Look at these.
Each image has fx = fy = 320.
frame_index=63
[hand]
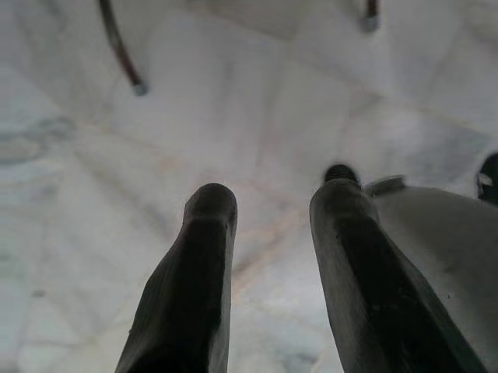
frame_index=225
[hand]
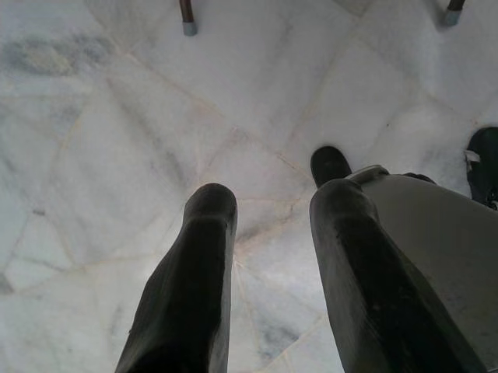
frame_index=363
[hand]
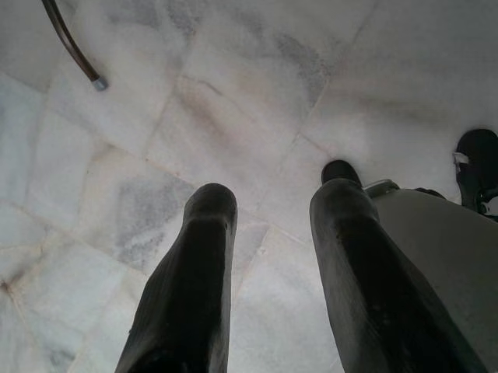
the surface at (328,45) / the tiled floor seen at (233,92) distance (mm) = 194
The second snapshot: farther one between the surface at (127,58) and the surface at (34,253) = surface at (34,253)
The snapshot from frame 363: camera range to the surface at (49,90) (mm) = 687
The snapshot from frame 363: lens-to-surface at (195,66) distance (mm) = 619
